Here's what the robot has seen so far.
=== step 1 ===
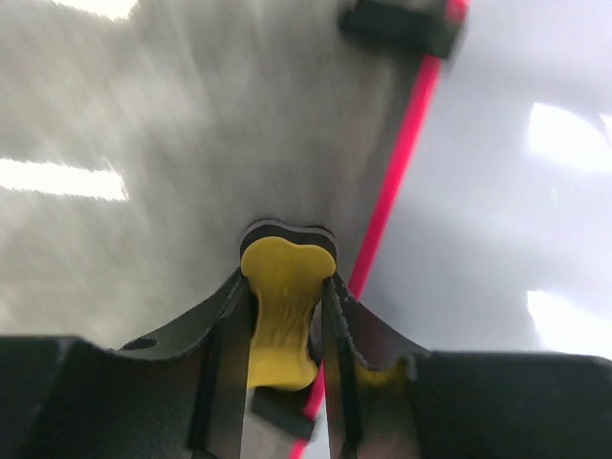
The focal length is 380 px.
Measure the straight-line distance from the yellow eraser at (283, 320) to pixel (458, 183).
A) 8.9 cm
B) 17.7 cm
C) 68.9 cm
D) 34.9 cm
A)
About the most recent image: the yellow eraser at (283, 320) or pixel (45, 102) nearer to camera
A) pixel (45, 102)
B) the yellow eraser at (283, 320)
A)
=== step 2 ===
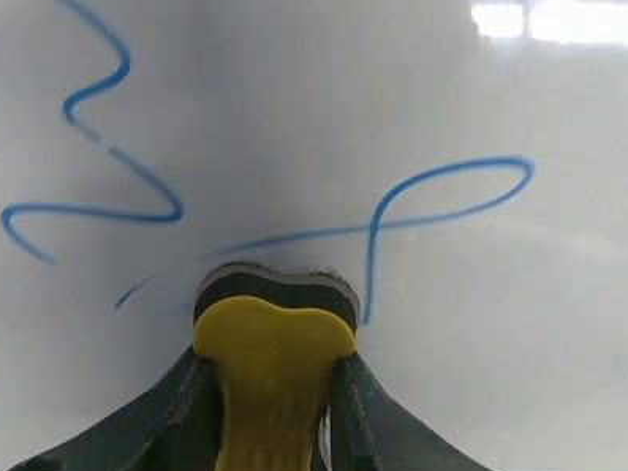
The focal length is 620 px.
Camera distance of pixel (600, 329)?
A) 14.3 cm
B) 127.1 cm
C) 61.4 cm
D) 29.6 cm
A)
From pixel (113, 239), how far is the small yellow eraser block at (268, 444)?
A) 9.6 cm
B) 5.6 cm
B)
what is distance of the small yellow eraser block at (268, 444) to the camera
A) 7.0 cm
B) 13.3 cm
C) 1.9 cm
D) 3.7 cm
B)
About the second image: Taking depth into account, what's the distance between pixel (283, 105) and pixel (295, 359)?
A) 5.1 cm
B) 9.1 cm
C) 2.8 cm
A)
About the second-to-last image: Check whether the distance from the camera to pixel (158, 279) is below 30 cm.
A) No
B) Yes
B)
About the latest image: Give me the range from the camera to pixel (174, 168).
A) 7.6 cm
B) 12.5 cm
B)
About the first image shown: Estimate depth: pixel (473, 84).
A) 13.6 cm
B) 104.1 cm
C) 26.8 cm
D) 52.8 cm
A)
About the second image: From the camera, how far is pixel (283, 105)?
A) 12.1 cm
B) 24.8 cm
A)
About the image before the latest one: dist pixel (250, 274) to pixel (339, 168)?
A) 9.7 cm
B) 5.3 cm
B)
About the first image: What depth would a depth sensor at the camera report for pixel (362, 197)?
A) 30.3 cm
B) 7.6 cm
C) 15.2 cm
C)
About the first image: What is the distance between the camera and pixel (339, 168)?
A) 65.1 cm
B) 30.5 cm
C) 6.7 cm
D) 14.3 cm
D)
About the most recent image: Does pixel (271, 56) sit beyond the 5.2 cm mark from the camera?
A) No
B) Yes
B)
